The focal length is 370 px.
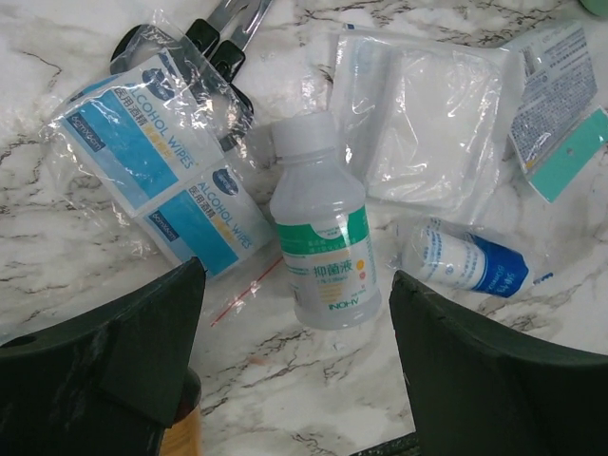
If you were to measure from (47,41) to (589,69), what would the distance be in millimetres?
285

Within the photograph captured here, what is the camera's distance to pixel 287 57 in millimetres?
183

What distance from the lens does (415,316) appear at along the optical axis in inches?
4.57

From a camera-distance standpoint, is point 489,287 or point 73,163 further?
point 489,287

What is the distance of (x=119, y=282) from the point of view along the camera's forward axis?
18.1cm

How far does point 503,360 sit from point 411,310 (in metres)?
0.06

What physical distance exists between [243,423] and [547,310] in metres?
0.24

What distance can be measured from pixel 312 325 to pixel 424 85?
13.1 cm

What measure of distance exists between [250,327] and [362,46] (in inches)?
6.30

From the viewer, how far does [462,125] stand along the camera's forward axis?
198 millimetres

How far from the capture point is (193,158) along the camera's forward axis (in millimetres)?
168

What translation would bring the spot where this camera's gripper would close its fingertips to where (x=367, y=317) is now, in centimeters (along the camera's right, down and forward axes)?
(3.6, 2.2, 3.0)

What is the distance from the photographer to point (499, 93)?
0.20 metres

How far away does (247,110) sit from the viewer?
17.9 cm

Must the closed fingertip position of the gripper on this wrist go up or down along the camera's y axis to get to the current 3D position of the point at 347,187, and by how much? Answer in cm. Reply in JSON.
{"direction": "up", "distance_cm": 3.9}

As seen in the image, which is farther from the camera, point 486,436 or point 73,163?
point 73,163

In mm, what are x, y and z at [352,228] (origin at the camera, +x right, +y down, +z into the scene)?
(21, -2, 165)

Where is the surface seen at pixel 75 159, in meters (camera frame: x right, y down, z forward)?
(-0.102, -0.033, 0.163)

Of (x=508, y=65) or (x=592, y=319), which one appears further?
(x=592, y=319)

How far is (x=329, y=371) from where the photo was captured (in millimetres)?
232

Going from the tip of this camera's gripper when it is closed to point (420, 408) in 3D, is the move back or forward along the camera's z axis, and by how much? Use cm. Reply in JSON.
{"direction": "back", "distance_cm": 3.7}

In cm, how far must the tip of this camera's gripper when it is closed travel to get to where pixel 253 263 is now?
5.6

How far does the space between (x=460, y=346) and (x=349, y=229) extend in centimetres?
8.7

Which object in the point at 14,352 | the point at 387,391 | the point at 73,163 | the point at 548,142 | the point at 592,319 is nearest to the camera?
the point at 14,352

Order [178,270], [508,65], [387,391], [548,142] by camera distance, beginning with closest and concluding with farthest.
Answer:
[178,270]
[508,65]
[548,142]
[387,391]

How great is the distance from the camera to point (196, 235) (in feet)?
0.58

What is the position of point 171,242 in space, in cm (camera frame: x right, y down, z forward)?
(-6.4, 0.5, 17.6)
